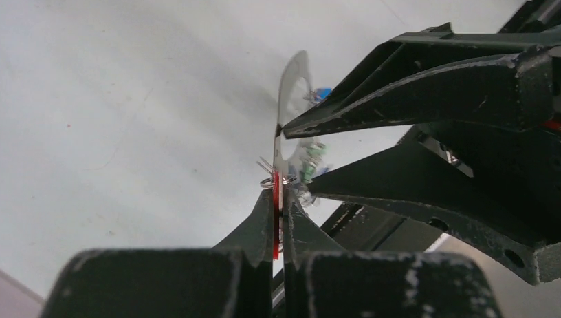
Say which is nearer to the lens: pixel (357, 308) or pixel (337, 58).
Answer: pixel (357, 308)
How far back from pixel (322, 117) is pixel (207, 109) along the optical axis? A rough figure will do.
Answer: 0.25 metres
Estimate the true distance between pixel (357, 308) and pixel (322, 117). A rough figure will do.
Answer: 0.14 metres
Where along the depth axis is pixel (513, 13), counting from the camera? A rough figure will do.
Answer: 0.37 metres
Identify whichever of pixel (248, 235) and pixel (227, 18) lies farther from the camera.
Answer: pixel (227, 18)
